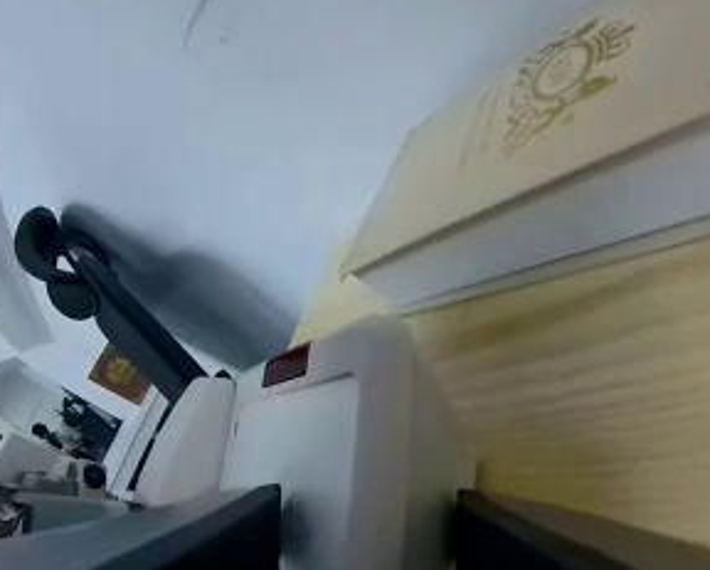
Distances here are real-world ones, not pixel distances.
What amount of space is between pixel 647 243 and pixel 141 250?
76.8cm

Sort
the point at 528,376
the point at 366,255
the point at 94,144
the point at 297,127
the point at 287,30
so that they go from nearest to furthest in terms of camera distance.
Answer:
the point at 528,376, the point at 366,255, the point at 287,30, the point at 297,127, the point at 94,144

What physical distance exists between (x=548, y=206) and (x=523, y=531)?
0.347 feet

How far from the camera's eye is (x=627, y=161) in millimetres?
95

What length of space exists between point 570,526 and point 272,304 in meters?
0.640

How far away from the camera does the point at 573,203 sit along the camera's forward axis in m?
0.118

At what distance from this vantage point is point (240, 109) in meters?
0.362

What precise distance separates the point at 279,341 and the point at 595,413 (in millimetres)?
733

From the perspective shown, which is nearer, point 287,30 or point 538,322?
point 538,322

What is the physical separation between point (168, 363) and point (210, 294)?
20.4cm

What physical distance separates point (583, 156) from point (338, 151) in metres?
0.291

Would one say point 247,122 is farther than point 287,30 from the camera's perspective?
Yes

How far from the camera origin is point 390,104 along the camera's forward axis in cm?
31.0

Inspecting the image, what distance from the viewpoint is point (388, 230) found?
202 millimetres

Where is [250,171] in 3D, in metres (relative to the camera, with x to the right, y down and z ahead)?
(-0.124, -0.134, 0.428)

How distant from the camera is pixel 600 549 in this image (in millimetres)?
51

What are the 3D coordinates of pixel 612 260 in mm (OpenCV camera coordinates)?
(99, -11, 126)

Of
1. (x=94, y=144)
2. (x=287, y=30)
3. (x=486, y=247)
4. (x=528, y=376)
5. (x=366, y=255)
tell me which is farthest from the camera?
(x=94, y=144)

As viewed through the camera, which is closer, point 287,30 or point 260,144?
point 287,30

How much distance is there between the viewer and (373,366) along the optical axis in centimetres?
8.8

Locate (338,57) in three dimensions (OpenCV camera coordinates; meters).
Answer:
(-0.015, -0.190, 0.290)

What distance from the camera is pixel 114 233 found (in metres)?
0.660

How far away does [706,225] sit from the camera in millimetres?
98
